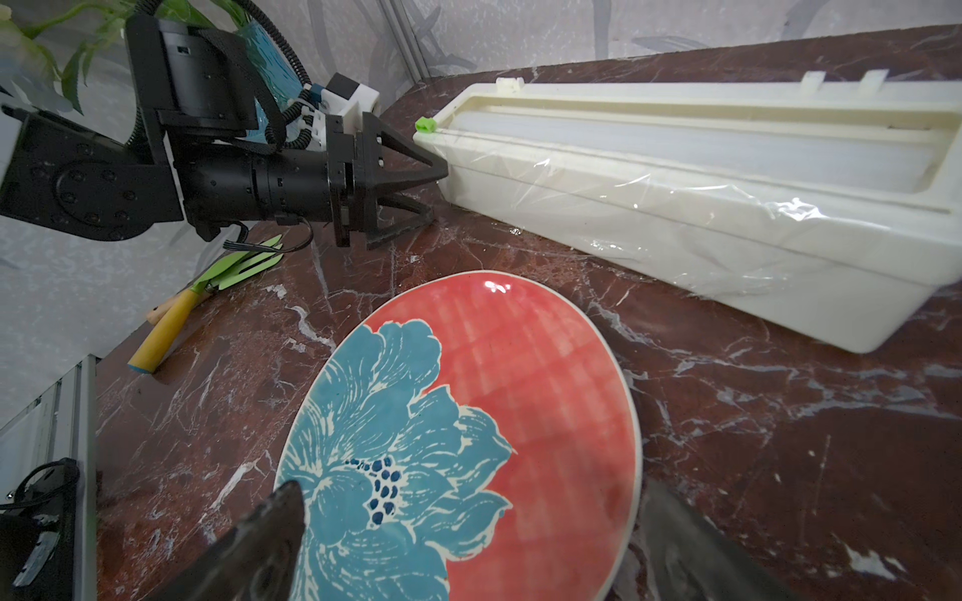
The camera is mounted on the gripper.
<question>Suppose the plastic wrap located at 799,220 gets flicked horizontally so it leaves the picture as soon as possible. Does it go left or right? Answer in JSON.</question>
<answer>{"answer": "right"}</answer>
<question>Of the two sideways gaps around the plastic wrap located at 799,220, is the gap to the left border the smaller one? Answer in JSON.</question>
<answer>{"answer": "no"}</answer>
